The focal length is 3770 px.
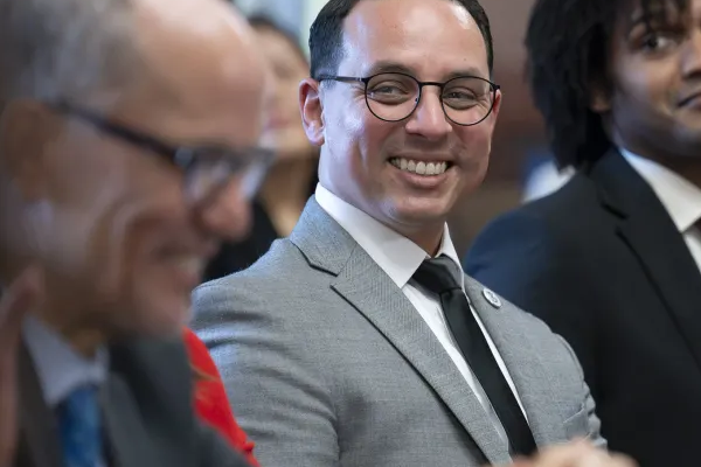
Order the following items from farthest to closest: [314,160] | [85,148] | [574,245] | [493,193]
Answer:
[493,193] → [314,160] → [574,245] → [85,148]

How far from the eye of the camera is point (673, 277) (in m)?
5.55

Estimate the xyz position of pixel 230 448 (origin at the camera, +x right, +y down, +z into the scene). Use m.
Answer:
(-0.10, 0.17, 3.06)

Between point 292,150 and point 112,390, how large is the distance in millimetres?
5237

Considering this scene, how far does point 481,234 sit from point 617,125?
1.13 ft

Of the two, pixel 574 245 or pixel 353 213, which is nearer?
pixel 353 213

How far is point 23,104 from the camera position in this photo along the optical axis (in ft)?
8.37

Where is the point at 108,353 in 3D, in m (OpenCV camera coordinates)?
(-0.19, 0.09, 2.95)

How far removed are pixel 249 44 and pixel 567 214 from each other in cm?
294

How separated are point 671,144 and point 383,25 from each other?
1.24m

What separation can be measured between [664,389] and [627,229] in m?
0.38

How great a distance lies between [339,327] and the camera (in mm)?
4298

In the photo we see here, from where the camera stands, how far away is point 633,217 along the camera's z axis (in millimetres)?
5668

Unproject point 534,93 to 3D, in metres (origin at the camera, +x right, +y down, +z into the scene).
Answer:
(0.30, -0.23, 6.24)

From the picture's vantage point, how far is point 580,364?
516 centimetres

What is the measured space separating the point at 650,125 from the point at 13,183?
339cm

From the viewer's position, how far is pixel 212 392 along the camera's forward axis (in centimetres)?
393

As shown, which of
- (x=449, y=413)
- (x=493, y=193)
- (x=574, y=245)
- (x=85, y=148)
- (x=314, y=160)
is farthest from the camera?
(x=493, y=193)

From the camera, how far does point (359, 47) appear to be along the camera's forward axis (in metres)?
4.70

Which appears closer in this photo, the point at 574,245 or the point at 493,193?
the point at 574,245

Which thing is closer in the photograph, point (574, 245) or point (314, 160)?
point (574, 245)

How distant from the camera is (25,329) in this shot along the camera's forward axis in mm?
2653

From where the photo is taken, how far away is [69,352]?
2.69 meters
